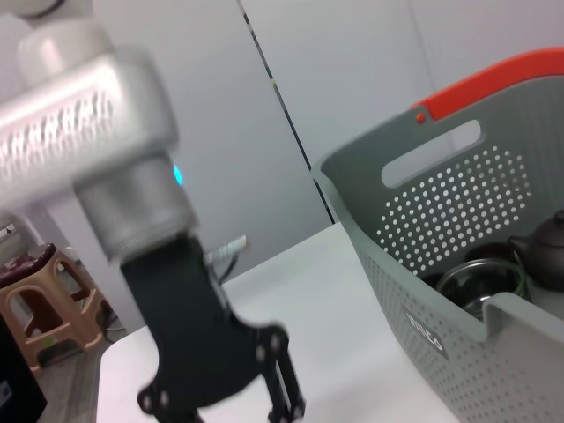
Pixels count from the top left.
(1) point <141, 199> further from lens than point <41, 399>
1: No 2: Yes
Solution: 1
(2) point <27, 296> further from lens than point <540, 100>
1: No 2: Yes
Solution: 2
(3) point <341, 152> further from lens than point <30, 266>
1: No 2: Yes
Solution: 1
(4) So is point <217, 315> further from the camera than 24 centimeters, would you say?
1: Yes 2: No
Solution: 1
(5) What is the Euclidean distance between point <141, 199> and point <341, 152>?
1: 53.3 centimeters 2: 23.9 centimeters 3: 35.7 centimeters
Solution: 2
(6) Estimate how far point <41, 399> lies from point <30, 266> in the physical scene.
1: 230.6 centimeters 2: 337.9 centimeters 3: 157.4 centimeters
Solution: 3
